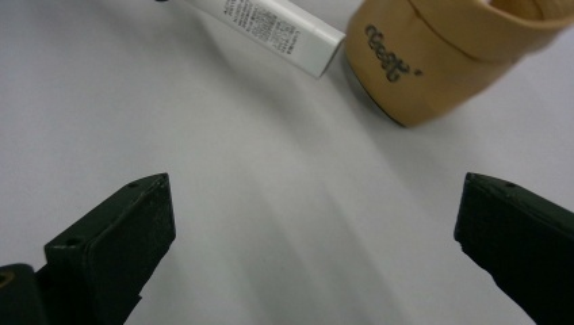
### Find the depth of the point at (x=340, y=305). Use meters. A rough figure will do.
approx. 0.13 m

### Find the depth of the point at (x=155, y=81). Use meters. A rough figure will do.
approx. 0.16 m

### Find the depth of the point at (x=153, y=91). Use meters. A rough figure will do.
approx. 0.15 m

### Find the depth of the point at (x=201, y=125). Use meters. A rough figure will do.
approx. 0.15 m

